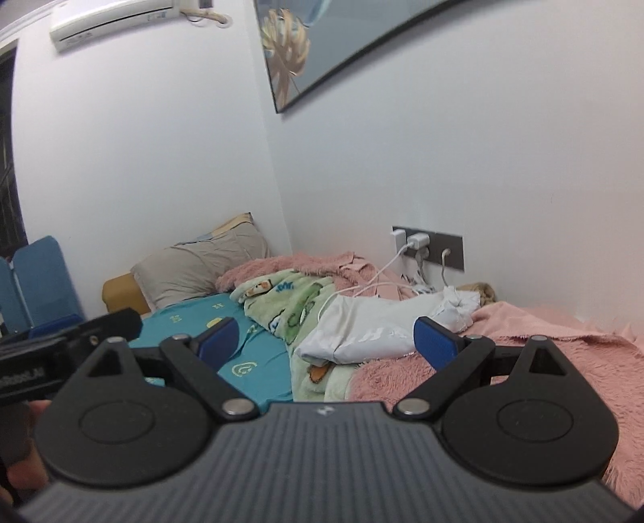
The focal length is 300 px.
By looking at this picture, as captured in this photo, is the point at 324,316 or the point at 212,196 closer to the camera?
the point at 324,316

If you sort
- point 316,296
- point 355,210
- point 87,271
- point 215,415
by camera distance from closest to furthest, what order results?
1. point 215,415
2. point 316,296
3. point 355,210
4. point 87,271

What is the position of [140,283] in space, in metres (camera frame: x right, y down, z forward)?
(-0.909, 0.166, 1.251)

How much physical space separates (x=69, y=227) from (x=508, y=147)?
1852 mm

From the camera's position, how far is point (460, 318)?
38.0 centimetres

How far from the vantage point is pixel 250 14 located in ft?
4.338

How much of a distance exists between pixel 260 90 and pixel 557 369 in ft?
5.801

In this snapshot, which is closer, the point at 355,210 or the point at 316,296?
the point at 316,296

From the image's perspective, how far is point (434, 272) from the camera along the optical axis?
750mm

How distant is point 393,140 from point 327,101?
35.5 cm

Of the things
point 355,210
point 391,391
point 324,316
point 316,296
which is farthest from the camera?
point 355,210

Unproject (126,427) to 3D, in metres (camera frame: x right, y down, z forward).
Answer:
(-0.039, 0.035, 0.041)

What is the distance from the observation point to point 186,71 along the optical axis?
4.378ft

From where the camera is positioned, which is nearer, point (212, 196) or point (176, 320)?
point (176, 320)

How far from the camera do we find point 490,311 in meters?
0.390

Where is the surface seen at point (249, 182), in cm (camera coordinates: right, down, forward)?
(-43.3, -37.7, 161.0)

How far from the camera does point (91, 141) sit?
1.148 metres

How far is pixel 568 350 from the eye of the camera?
21.6 cm

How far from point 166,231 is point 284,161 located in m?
0.725

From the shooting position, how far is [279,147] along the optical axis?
4.839ft

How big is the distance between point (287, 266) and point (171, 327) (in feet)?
1.759

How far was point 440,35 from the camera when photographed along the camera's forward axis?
47.4 cm

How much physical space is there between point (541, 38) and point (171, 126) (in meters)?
1.627
